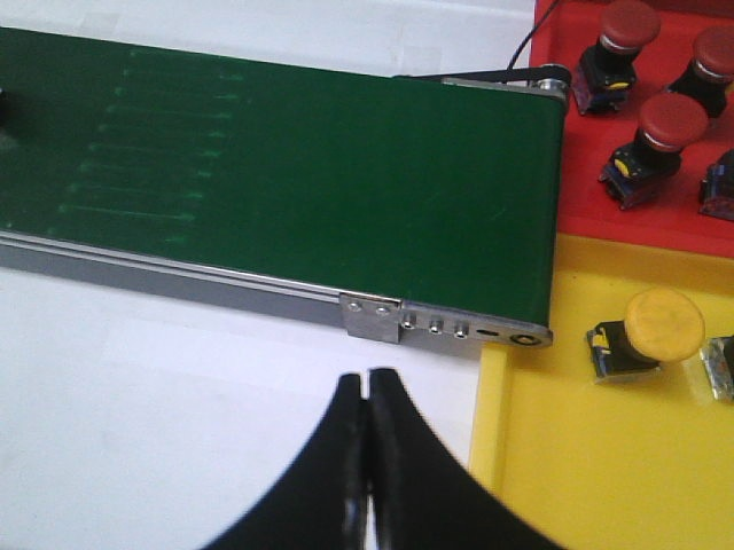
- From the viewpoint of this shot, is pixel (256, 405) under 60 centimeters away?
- Yep
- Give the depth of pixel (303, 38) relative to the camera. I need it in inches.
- Close to 19 inches.
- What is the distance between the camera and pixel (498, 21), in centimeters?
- Roughly 47 centimeters.
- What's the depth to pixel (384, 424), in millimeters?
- That's 90 millimeters.
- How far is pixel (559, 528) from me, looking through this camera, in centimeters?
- Maybe 31 centimeters.
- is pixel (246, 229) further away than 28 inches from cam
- Nope
